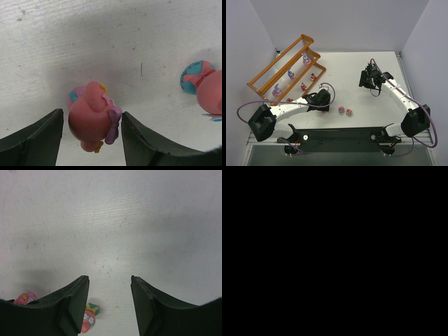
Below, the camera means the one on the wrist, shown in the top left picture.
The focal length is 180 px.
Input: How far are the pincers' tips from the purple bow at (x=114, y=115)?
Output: 26 mm
